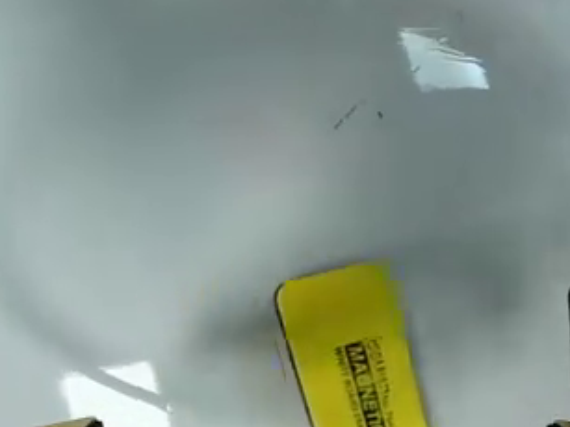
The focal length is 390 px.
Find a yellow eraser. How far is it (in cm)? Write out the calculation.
Pixel: (342, 314)
Opposite edges: (306, 398), (412, 371)
Apparent size = √((412 - 306)² + (398 - 371)²) = 109 px
Physical size ≈ 4.8 cm
Depth = focal length × physical size / apparent size = 390 × 4.8 / 109 = 17.2 cm
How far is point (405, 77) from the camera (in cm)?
20.7
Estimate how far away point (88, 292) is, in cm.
16.6
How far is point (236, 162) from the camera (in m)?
0.186
